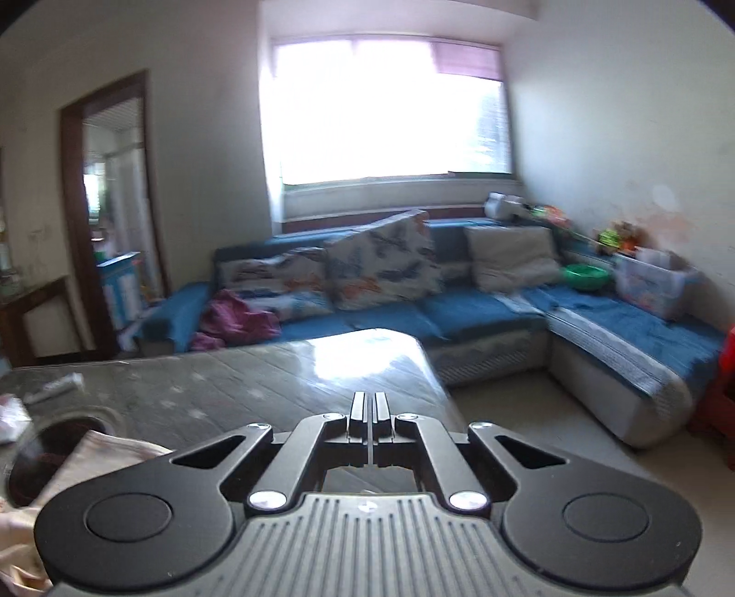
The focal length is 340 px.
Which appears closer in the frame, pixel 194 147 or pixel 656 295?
pixel 656 295

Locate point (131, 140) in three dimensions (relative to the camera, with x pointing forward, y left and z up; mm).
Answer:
(2643, 2586, 1935)

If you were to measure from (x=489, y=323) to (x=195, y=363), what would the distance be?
1.192 m

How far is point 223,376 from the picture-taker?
504 mm

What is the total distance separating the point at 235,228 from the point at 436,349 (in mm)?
1373

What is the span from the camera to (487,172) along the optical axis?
256.5 cm

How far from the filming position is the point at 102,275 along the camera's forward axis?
6.631 feet

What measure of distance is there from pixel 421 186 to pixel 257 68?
1.510 m

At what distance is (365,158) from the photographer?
2.513 meters

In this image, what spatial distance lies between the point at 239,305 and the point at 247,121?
112.5cm

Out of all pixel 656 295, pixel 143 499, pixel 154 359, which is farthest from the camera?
pixel 656 295

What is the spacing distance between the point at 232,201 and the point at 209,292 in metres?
0.584

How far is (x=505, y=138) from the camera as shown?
2.515m

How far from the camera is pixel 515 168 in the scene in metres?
2.590

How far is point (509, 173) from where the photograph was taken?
8.588 feet

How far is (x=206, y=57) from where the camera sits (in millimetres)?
1460

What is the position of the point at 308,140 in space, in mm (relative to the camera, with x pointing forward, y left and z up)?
(2402, 479, 1403)

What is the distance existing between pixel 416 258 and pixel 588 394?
44.84 inches

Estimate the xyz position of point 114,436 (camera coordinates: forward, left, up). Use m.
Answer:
(0.363, 0.362, -0.168)

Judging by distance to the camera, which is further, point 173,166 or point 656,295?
point 173,166

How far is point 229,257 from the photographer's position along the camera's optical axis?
1808 mm

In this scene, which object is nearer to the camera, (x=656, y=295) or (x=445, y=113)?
(x=656, y=295)

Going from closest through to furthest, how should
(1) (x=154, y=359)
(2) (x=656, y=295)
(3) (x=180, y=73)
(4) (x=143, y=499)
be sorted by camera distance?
(4) (x=143, y=499), (1) (x=154, y=359), (2) (x=656, y=295), (3) (x=180, y=73)
